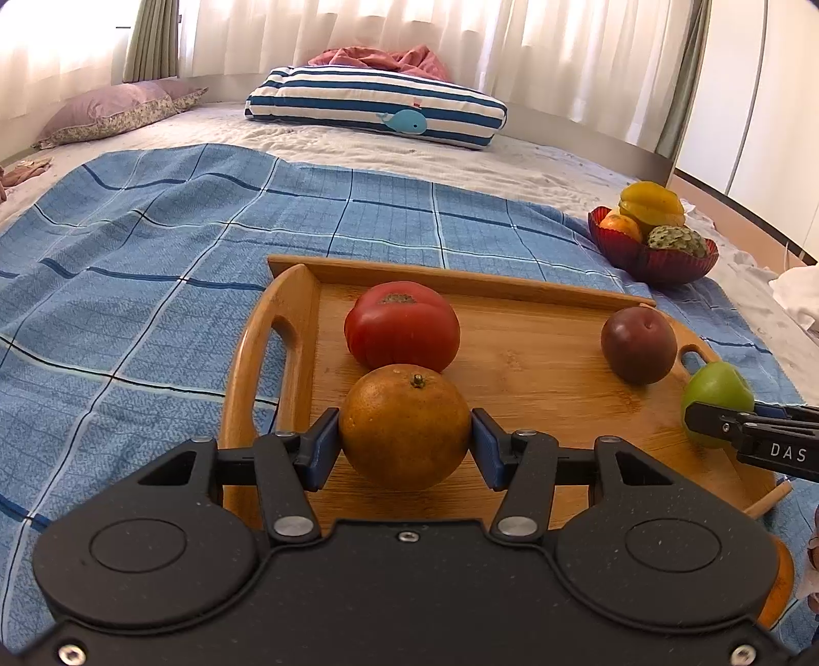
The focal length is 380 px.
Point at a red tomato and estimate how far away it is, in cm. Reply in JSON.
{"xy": [402, 328], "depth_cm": 20.1}
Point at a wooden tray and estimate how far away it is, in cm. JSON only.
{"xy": [538, 369], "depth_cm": 25.1}
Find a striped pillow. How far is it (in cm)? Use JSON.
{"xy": [379, 110], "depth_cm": 88.4}
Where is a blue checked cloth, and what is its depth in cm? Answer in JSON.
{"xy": [154, 287], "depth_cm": 24.7}
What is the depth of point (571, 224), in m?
0.543
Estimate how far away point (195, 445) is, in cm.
8.6
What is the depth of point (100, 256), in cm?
26.7
